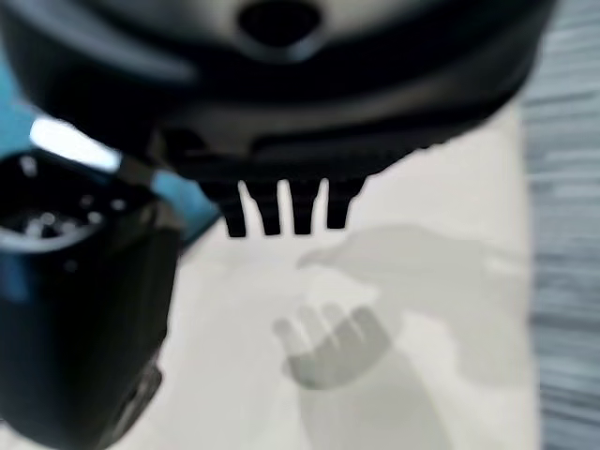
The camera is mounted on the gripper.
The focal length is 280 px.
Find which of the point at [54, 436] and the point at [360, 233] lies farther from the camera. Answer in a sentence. Between the point at [54, 436] and the point at [360, 233], the object deeper in the scene is the point at [360, 233].
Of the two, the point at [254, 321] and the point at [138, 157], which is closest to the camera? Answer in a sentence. Between the point at [254, 321] and the point at [138, 157], the one that comes first in depth is the point at [138, 157].
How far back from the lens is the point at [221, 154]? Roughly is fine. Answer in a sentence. From the lens, the point at [221, 154] is about 0.06 metres away.
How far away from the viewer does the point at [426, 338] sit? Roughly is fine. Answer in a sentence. The z-distance from the camera to the point at [426, 338] is 0.21 metres.
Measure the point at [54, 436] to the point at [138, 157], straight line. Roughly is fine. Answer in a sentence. The estimated distance from the point at [138, 157] to the point at [54, 436] is 0.07 metres.
